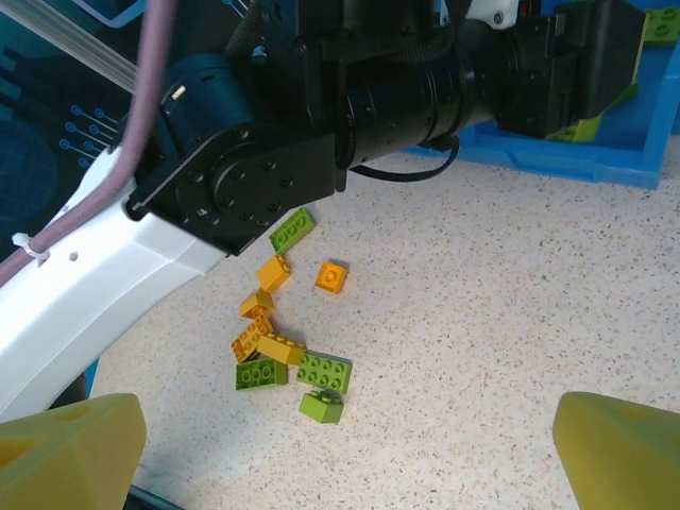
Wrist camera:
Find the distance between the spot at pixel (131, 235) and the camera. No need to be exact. Maybe 17 cm.
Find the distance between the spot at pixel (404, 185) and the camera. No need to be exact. Maybe 47 cm.
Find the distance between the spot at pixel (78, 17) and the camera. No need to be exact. Maybe 75 cm.
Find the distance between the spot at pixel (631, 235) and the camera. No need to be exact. Maybe 34 cm.
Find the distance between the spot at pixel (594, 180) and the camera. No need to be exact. Maybe 34 cm.
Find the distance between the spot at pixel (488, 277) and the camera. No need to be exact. Maybe 39 cm.
